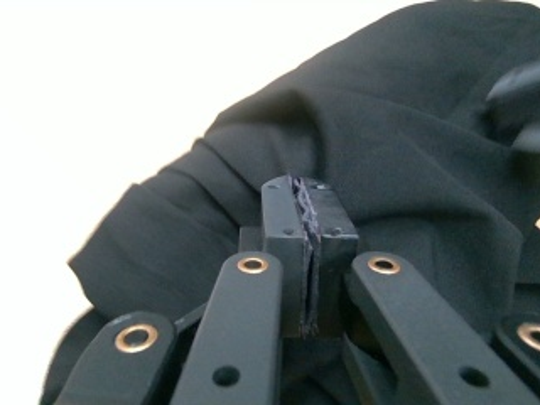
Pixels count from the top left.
In three-dimensional space, how far apart are the cloth at pixel (409, 127) and the surface at (409, 324) (centimetres)? Just the number.

11.2

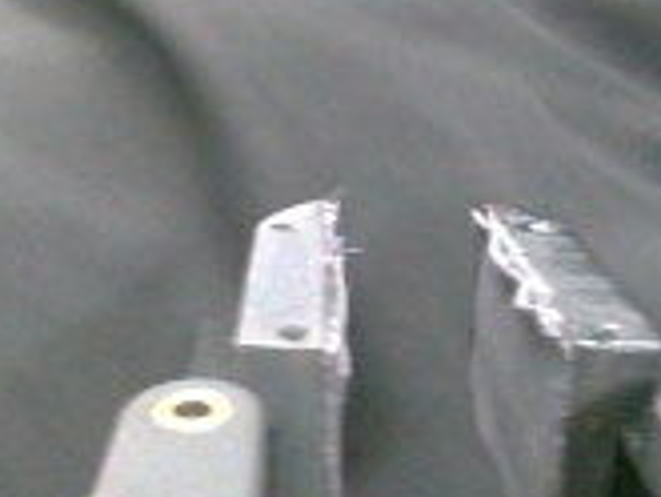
In three-dimensional space, how far apart are the dark cloth at pixel (274, 26) and the surface at (426, 170) (centimetres)? Just the number.

4.7

